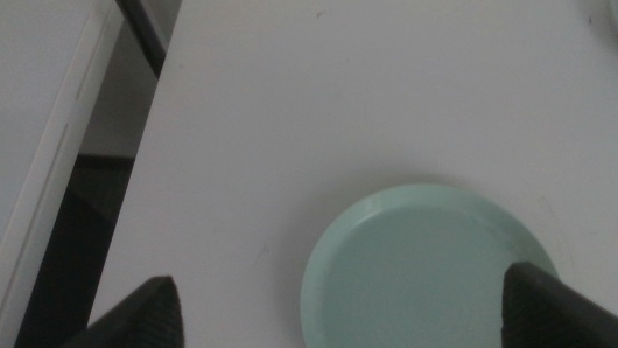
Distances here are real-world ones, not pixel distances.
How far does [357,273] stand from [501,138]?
0.166m

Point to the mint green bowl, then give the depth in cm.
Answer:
(423, 283), 37.8 cm

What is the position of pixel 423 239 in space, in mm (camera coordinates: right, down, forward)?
(86, 50, 393)

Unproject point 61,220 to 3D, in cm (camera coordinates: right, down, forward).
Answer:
(-22.2, 4.1, 48.8)

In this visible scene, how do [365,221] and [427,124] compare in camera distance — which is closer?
[365,221]

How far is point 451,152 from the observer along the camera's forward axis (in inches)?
16.79

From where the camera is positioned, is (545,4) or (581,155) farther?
(545,4)

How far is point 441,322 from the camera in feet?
1.194

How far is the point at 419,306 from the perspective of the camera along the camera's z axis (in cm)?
37.1

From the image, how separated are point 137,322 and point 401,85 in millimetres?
396

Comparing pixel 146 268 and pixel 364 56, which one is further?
pixel 364 56

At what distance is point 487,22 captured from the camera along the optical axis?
484mm

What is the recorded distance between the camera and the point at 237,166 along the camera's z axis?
1.439 feet

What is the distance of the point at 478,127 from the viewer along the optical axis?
1.426ft

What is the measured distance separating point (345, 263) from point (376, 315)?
1.72 inches

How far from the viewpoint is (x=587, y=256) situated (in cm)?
37.6

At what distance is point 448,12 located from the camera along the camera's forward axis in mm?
495

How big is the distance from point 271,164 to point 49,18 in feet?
0.922
